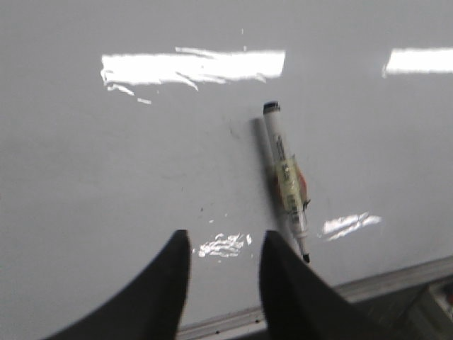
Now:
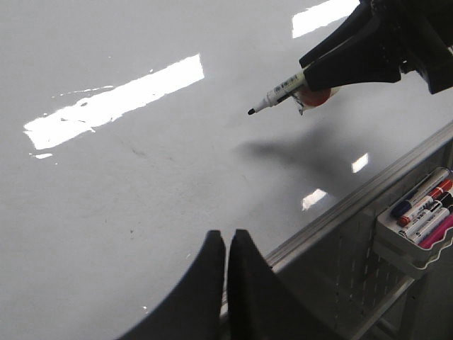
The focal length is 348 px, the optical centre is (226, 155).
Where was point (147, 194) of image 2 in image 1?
[228, 179]
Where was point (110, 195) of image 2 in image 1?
[193, 166]
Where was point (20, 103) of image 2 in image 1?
[142, 41]
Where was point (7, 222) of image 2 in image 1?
[91, 155]
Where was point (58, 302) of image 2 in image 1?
[111, 254]
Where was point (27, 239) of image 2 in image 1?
[104, 180]
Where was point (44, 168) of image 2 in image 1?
[143, 116]
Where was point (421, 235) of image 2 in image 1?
out of view
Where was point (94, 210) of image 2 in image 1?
[174, 175]
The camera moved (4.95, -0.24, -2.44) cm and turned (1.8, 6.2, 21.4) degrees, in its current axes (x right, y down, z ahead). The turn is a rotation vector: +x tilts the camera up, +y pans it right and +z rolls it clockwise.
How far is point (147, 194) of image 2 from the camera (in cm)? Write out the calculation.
In image 1: (228, 179)
Lens distortion: small
Corrected for the turn = (228, 179) rotated by (-1.8, -6.2, -21.4) degrees = (202, 194)
Shift in x = 202 − 147 = 55 px
Pixels from centre = 202 − 226 = -24 px
Depth = (focal length × move right − pixels from centre × move ahead) / shift = (348 × 4.95 − (-24) × (-2.44)) / 55 = (1722.6 − 58.56) / 55 = 1664.04 / 55 = 30.3 cm
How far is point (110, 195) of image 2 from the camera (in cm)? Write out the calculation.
In image 1: (193, 166)
Lens distortion: small
Corrected for the turn = (193, 166) rotated by (-1.8, -6.2, -21.4) degrees = (164, 195)
Shift in x = 164 − 110 = 54 px
Pixels from centre = 164 − 226 = -62 px
Depth = (focal length × move right − pixels from centre × move ahead) / shift = (348 × 4.95 − (-62) × (-2.44)) / 54 = (1722.6 − 151.28) / 54 = 1571.32 / 54 = 29.1 cm
